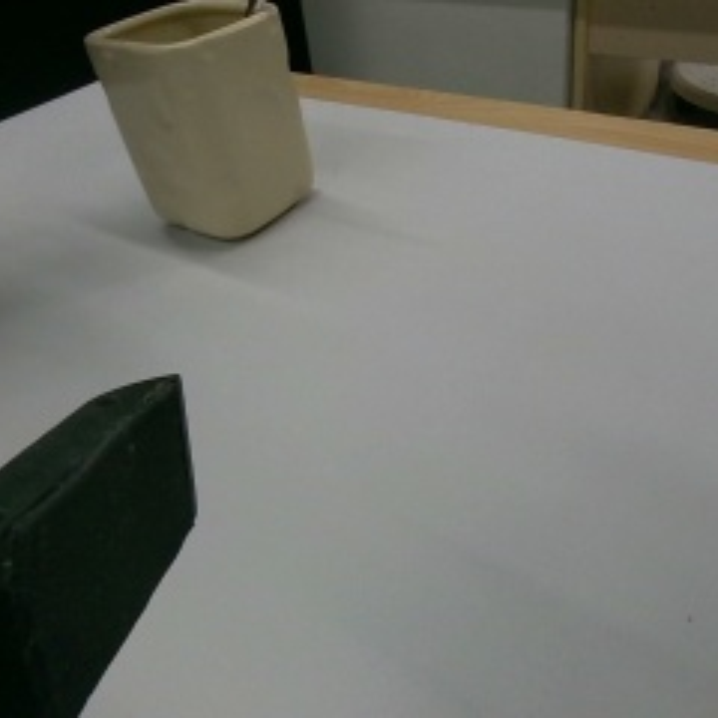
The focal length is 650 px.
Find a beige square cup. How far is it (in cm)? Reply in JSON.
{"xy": [189, 61], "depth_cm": 30.0}
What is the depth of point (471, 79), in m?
1.611
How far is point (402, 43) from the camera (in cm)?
164.7
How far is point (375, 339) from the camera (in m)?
0.292
